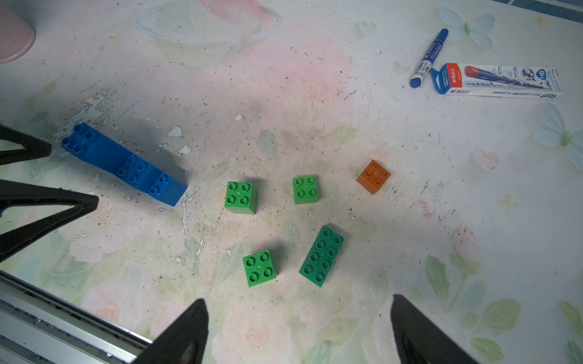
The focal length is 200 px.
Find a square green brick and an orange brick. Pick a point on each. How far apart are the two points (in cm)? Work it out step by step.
Square green brick: at (258, 263), depth ≈ 23.6 cm
Orange brick: at (373, 177), depth ≈ 28.1 cm
Difference across the image ≈ 17.7 cm
Depth difference = 28.1 - 23.6 = 4.5 cm
Total distance = √(difference across the image² + depth difference²) = √(17.7² + 4.5²) = 18.3 cm
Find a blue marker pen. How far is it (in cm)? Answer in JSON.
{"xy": [436, 46], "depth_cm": 34.1}
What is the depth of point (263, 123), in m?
0.329
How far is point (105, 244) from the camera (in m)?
0.279
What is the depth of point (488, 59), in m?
0.360
